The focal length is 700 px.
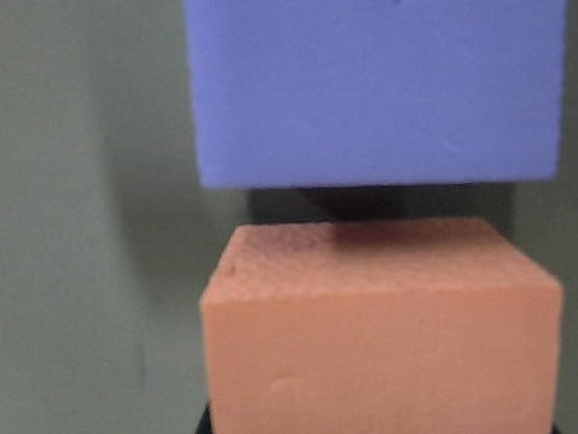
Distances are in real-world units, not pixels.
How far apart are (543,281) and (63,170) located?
0.12 m

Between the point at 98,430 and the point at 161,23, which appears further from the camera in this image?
the point at 98,430

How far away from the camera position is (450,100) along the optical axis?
110 mm

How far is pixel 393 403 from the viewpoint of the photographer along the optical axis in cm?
11.1

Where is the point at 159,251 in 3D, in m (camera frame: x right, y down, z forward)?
(-0.034, 0.009, 0.184)

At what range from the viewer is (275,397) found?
0.11 metres

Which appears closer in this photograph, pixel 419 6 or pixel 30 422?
pixel 419 6

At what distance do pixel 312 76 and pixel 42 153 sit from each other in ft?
0.31

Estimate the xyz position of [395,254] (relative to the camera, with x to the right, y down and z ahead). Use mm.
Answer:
(20, 7, 128)

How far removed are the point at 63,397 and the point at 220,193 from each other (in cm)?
7.4

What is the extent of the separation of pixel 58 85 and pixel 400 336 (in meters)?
0.11

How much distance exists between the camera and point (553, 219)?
17.9cm

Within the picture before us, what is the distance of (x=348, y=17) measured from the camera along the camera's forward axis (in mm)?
108

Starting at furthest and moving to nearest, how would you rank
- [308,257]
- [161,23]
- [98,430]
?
[98,430]
[161,23]
[308,257]

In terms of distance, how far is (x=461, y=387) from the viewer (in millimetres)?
110

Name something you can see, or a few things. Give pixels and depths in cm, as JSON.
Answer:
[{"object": "matte purple foam cube", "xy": [375, 34], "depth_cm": 10.9}, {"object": "matte orange foam cube", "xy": [375, 384], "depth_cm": 11.0}]

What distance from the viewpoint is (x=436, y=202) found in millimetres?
179

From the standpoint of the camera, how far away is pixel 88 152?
0.18 m
